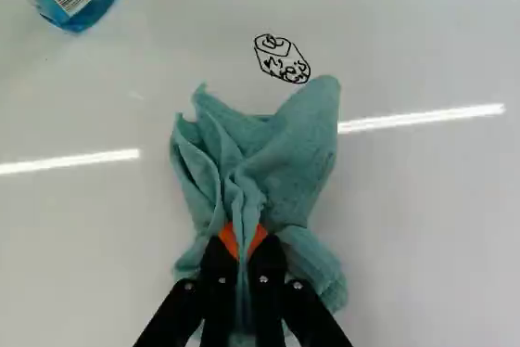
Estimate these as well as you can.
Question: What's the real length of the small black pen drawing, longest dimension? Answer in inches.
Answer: 2.6

